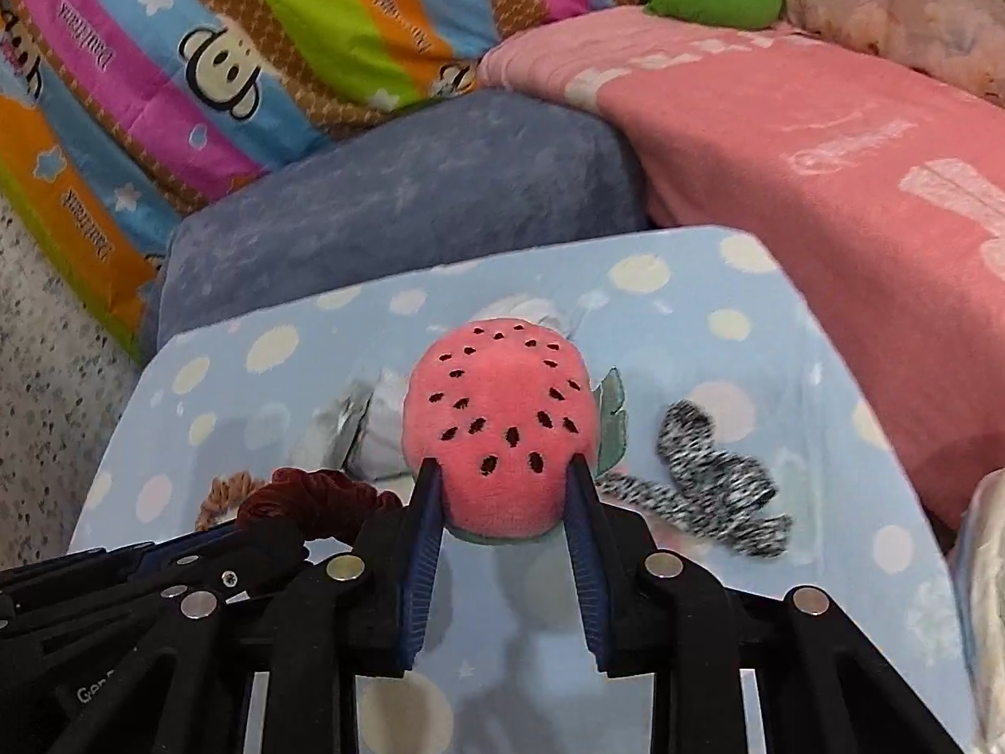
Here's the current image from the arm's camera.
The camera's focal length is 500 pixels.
The watermelon plush seen at <499, 401> measures 5.3 cm across.
Between the striped cartoon blanket seen at <162, 9> and the pink blanket seen at <906, 235>, the one closer to the camera is the pink blanket.
The distance separating the watermelon plush seen at <499, 401> and the pink blanket seen at <906, 235> is roughly 40.0 cm.
